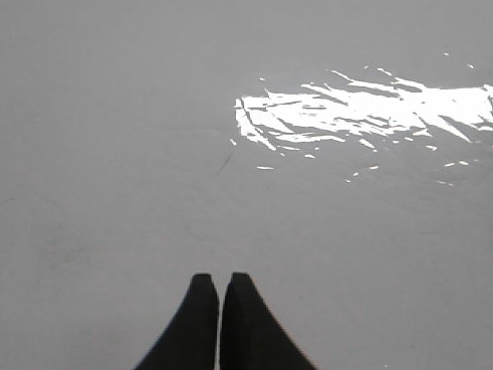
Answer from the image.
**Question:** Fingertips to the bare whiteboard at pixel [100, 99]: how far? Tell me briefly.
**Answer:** About 212 mm straight-line.

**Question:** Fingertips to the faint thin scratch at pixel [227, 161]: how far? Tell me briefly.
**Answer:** About 175 mm straight-line.

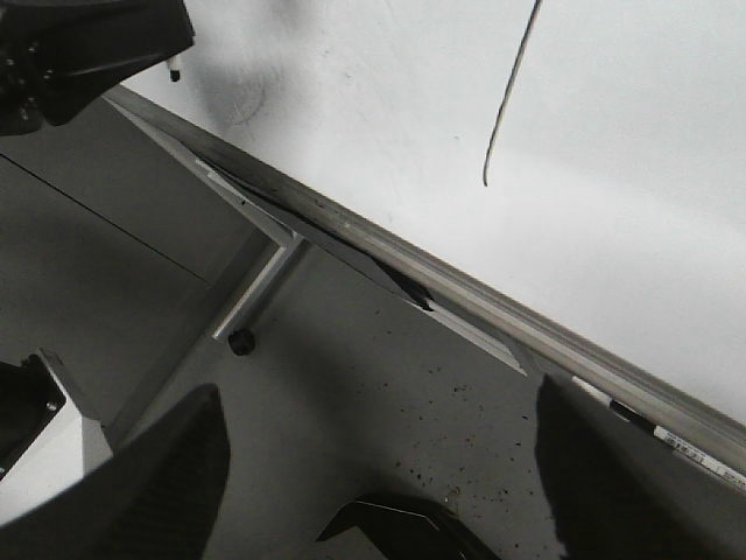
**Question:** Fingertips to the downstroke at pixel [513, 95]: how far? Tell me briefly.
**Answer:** About 171 mm straight-line.

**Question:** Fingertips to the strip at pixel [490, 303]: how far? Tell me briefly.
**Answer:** About 182 mm straight-line.

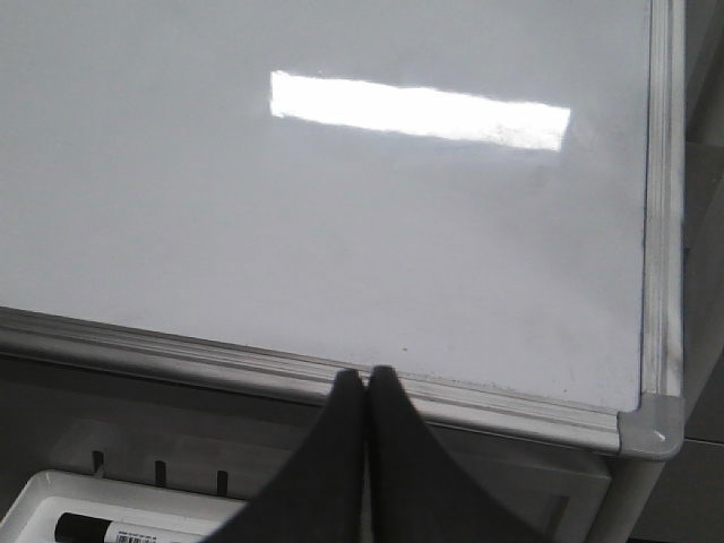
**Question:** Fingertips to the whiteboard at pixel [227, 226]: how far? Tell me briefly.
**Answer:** About 191 mm straight-line.

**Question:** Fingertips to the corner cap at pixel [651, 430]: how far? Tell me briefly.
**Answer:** About 204 mm straight-line.

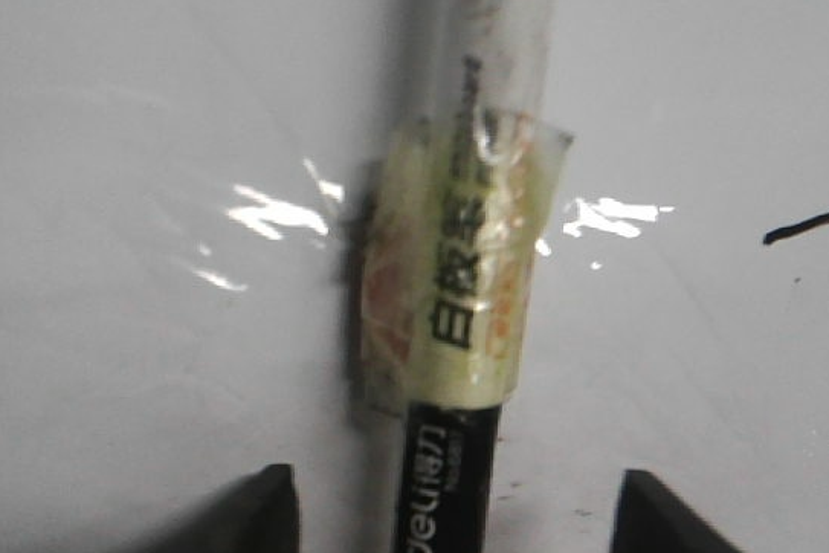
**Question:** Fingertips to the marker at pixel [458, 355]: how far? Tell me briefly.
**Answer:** About 30 mm straight-line.

